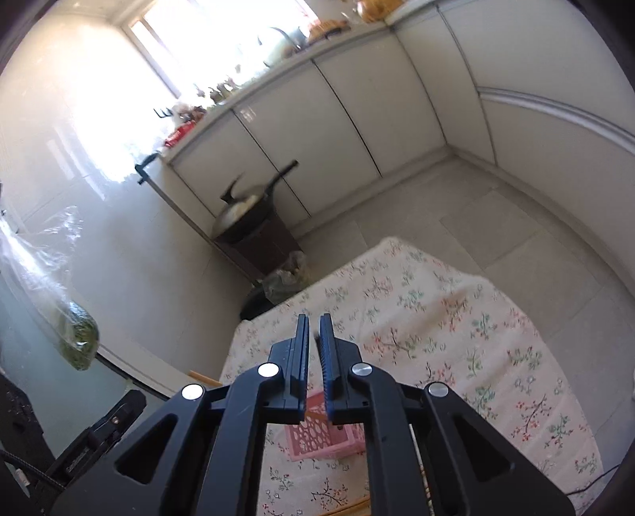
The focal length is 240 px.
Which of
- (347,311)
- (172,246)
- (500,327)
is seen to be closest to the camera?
(500,327)

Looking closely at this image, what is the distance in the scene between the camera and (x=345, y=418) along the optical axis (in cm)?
6.5

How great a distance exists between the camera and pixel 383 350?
344 mm

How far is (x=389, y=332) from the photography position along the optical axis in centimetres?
35.4

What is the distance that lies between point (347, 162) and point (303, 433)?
1070 millimetres

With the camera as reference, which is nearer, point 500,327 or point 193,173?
point 500,327

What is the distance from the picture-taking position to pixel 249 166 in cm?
102.4

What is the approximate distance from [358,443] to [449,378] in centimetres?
14.5

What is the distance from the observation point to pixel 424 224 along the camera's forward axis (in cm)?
86.8

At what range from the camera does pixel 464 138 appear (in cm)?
81.3

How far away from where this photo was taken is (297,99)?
864 millimetres

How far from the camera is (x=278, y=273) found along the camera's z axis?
2.574ft

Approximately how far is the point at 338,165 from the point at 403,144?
1.103 feet

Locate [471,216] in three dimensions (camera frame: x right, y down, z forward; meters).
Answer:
(0.580, -0.167, 0.750)

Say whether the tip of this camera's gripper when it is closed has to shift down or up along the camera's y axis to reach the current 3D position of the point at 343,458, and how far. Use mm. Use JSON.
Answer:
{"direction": "down", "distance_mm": 231}

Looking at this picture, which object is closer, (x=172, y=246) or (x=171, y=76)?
(x=172, y=246)

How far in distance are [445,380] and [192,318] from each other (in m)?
0.763

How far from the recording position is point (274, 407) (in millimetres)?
66

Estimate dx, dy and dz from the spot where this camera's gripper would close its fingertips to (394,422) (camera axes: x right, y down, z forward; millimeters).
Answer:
(21, 6, -77)

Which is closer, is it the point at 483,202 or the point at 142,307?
the point at 142,307

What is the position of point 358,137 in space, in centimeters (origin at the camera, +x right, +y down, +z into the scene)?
(20.4, -56.1, 98.7)

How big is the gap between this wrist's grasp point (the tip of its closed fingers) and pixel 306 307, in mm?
371

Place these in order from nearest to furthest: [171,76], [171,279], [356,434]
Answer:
[356,434] < [171,279] < [171,76]

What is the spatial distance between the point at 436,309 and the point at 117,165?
107.1 centimetres

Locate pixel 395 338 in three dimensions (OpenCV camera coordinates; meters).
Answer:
(0.124, 0.115, 0.344)

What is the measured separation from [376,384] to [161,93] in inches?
73.92

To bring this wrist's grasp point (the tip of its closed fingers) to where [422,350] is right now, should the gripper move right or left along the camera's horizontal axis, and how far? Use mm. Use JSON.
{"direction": "right", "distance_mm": 157}
